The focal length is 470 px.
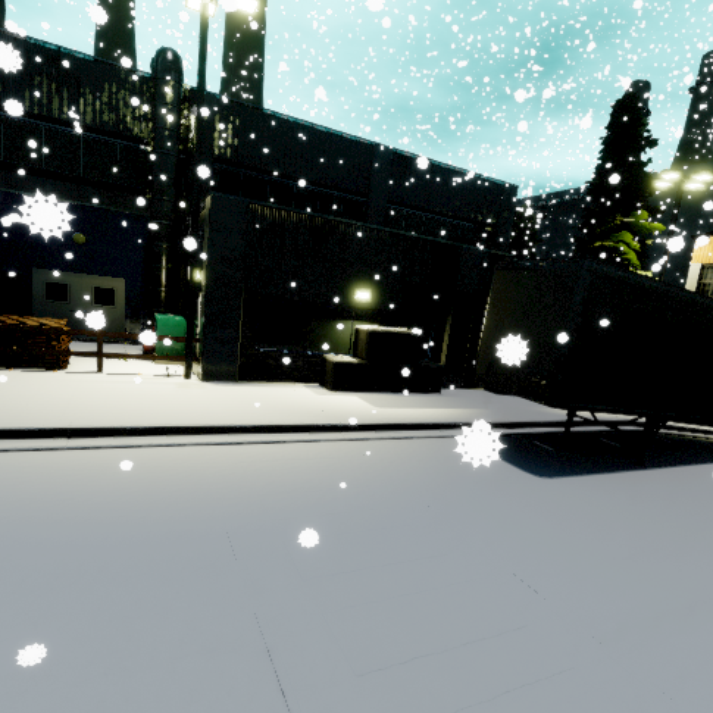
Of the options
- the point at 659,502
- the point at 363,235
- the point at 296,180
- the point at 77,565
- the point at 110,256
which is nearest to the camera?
the point at 77,565

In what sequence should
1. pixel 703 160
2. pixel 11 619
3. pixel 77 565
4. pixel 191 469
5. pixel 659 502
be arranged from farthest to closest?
pixel 703 160 > pixel 659 502 > pixel 191 469 > pixel 77 565 > pixel 11 619

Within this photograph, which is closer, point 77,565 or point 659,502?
point 77,565

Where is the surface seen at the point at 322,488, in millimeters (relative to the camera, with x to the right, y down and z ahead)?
(-520, 2117, 7376)

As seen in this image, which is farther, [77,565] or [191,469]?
[191,469]

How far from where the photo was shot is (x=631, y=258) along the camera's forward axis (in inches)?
834

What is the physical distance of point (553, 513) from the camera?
7.23 m

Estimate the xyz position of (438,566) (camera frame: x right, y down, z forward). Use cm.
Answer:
(98, 251, 536)

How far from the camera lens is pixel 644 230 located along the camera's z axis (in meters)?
22.6

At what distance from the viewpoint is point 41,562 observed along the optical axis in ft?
15.9

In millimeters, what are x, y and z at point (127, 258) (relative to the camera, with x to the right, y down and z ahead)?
(-8975, -3795, 19580)

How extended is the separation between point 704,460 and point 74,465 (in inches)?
552

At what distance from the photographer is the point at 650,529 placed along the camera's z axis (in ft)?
22.8

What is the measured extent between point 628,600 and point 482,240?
23.6 metres

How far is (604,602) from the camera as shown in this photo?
16.2 feet

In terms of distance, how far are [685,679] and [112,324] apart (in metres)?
20.8

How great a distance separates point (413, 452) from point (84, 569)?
20.8ft

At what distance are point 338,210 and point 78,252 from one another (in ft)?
35.6

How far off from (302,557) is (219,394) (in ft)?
24.1

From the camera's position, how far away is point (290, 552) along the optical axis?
543cm

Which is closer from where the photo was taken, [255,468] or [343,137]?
[255,468]

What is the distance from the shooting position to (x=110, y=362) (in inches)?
612

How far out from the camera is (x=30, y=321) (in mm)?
13048
